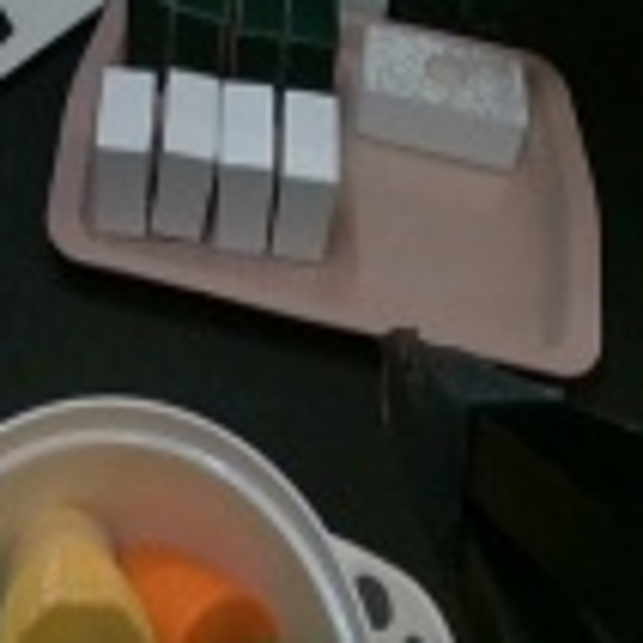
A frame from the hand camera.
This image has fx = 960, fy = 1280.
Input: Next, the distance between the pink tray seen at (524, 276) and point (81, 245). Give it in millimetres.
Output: About 196 mm
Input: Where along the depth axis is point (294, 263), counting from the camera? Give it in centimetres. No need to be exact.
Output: About 41 cm
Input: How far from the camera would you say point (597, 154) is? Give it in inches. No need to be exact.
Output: About 19 in
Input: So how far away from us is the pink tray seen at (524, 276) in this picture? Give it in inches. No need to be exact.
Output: About 17 in
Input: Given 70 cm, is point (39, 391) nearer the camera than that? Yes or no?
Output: Yes
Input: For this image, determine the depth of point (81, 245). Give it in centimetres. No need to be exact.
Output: About 40 cm
